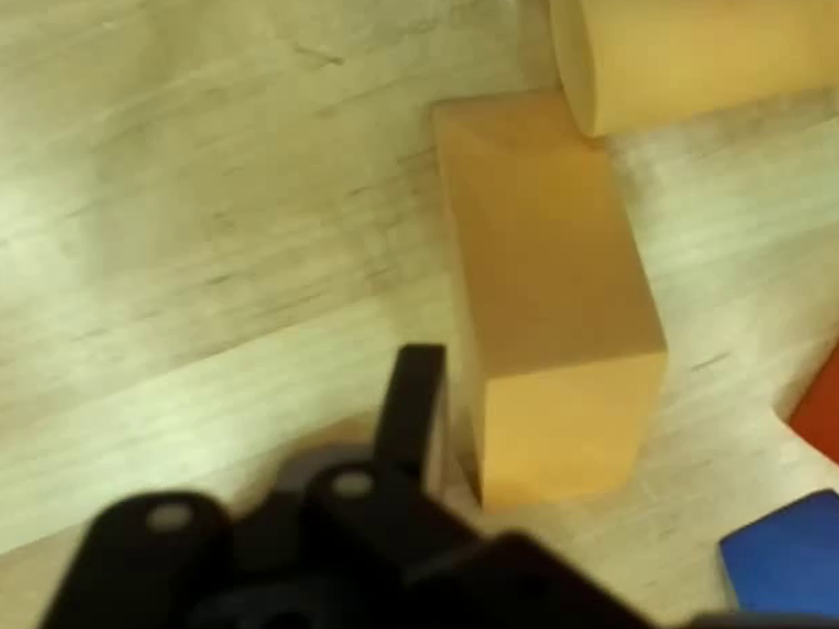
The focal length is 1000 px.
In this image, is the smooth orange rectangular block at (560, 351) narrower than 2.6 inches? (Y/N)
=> Y.
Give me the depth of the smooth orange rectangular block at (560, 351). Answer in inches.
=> Its depth is about 7.7 inches.
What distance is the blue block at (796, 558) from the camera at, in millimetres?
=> It's roughly 262 millimetres from the lens.
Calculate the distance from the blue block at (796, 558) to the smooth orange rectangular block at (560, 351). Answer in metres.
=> Approximately 0.109 metres.
